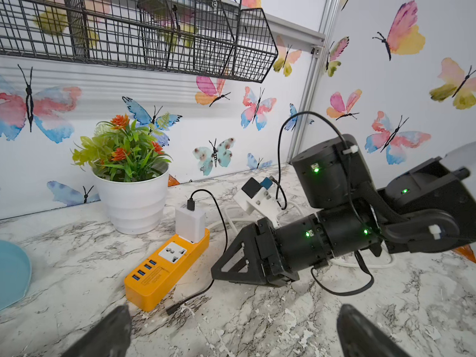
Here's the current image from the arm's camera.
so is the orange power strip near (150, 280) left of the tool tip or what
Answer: Yes.
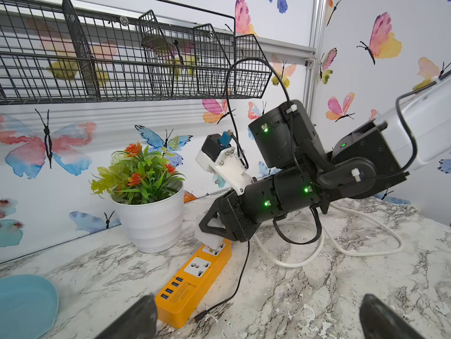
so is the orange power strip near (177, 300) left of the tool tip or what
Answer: Yes.
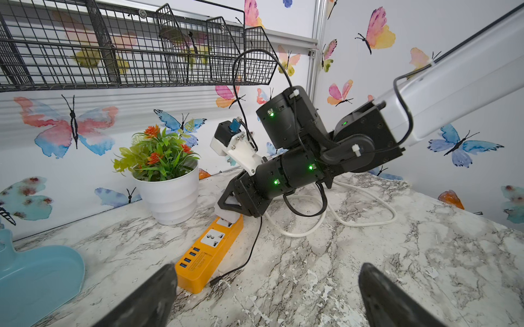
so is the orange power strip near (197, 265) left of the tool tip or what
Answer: Yes.
